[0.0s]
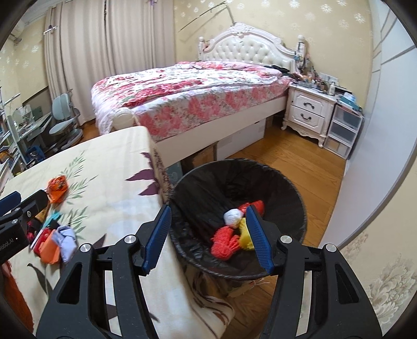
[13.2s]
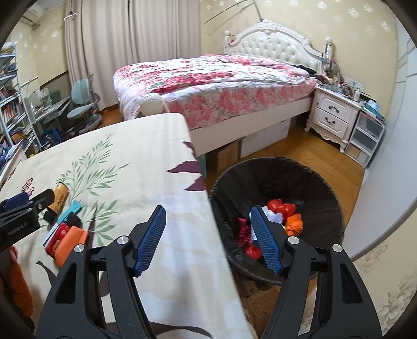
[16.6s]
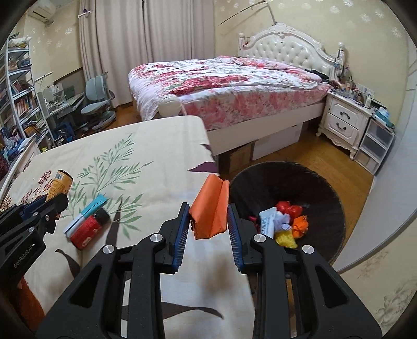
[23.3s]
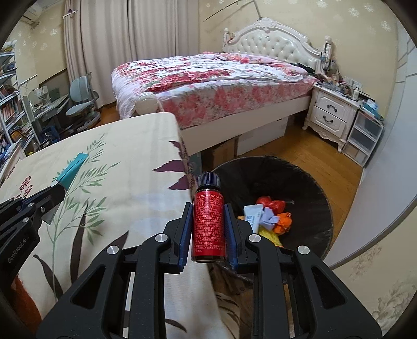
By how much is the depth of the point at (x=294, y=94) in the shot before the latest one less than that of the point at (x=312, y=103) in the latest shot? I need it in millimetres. 387 mm
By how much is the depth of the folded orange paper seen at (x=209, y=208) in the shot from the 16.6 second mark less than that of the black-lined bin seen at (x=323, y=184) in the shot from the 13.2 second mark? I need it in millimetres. 175 mm
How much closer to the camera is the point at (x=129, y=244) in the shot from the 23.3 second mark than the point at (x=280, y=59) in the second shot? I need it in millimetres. 1534 mm
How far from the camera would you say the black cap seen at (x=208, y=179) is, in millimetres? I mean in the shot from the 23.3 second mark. 129 mm
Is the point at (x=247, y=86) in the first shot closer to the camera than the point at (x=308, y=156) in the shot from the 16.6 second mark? yes
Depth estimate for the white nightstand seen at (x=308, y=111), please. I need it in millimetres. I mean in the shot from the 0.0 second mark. 1381 mm
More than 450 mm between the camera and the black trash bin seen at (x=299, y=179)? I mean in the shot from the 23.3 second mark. no
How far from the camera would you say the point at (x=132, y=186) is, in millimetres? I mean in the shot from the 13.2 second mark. 209 mm
